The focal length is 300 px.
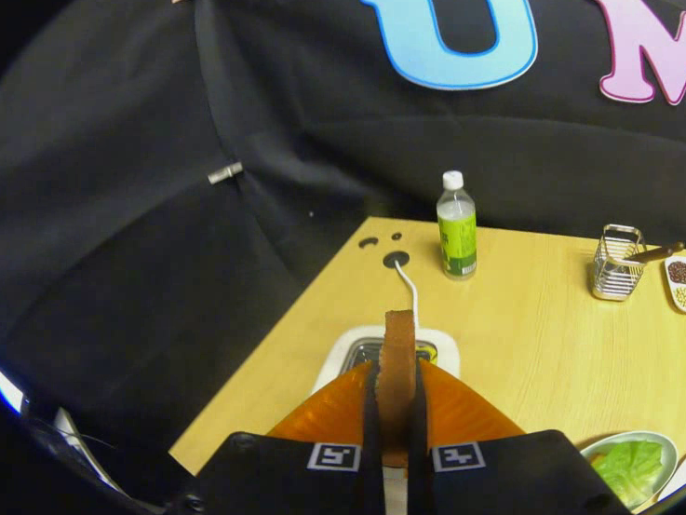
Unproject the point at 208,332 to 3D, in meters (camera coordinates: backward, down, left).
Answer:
(-0.802, 0.245, 0.399)

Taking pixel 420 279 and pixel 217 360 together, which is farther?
pixel 217 360

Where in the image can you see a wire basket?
(617,262)

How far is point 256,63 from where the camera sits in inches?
24.43

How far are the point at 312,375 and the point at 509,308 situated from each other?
0.33m

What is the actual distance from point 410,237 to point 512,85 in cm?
42.5

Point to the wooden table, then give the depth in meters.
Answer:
(543, 345), 0.349 meters

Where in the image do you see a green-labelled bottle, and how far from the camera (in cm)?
[457,228], 45.4 cm

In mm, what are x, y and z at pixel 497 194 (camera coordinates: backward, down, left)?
(-570, -154, -321)

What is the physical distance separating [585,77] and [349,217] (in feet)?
2.32

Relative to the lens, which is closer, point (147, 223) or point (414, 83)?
point (414, 83)

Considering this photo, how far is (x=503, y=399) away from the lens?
0.31 meters

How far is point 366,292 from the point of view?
55.5 centimetres

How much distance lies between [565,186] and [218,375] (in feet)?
3.50

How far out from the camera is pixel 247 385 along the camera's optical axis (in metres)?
0.45

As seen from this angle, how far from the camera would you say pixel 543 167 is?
1.553ft

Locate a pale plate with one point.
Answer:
(668, 456)

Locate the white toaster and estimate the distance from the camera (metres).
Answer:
(440, 345), 0.238 metres

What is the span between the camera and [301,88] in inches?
24.50

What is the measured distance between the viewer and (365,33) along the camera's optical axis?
1.490 ft

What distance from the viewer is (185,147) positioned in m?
0.69

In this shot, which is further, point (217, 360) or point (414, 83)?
point (217, 360)
